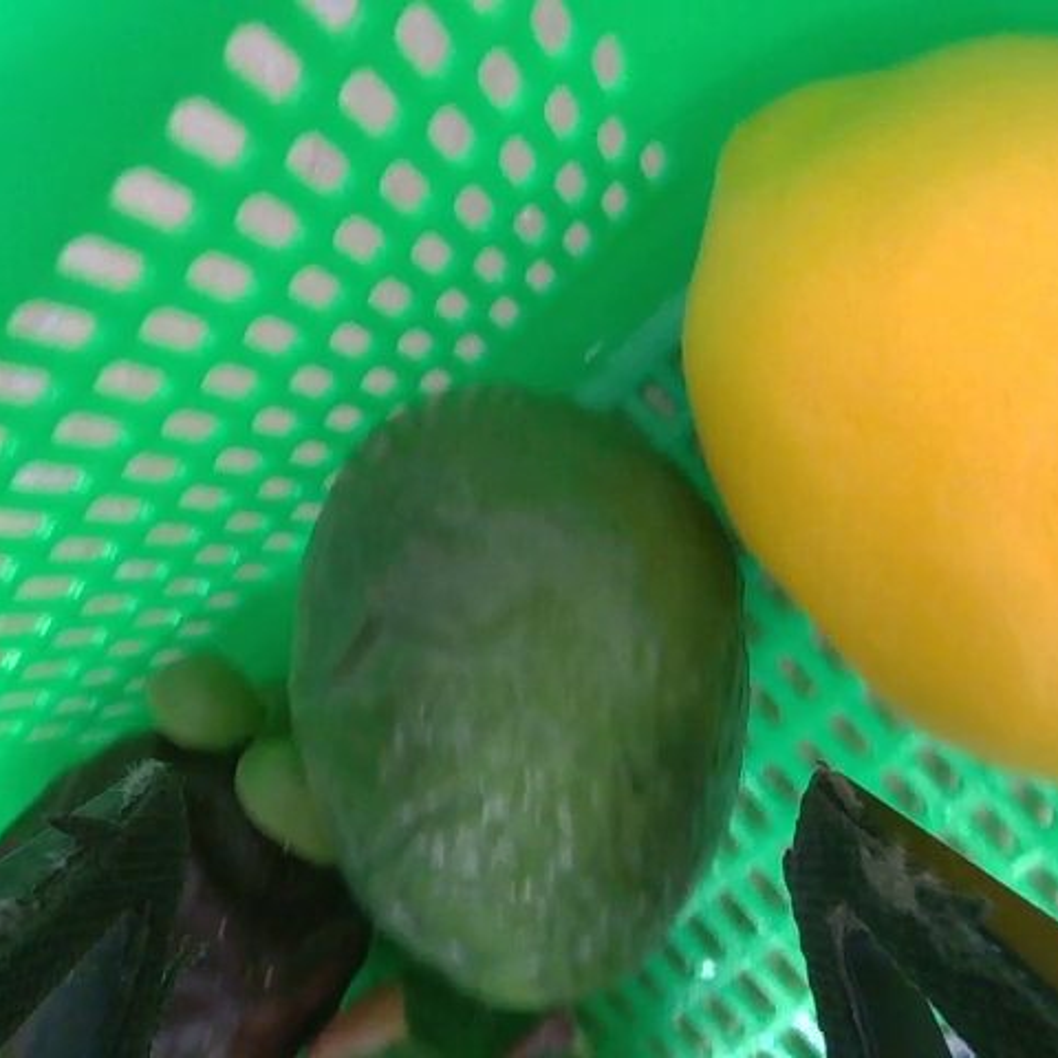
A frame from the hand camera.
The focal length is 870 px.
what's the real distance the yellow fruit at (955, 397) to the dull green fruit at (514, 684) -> About 5.0cm.
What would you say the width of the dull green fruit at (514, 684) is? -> Best guess: 5.6cm.
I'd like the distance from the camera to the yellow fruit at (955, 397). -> 7.9cm.
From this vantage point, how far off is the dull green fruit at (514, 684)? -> I'd estimate 9.0cm.
